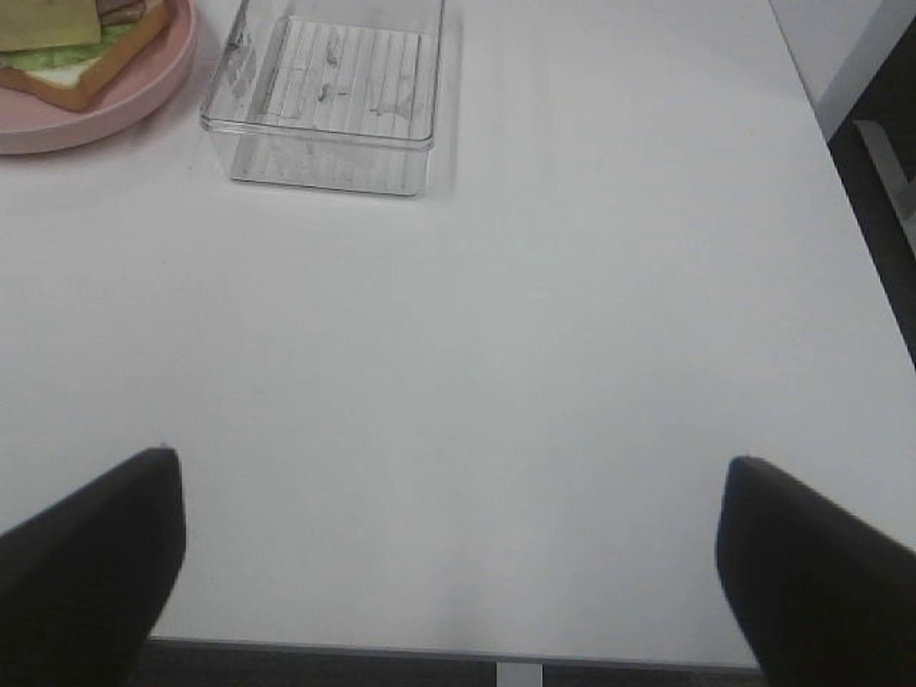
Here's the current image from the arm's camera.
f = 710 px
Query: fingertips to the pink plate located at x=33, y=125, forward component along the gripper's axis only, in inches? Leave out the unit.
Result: 14.2
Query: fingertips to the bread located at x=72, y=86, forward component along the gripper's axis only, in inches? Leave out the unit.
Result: 14.3
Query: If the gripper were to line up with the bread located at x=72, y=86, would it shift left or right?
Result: left
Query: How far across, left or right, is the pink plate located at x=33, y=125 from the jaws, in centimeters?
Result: 25.3 left
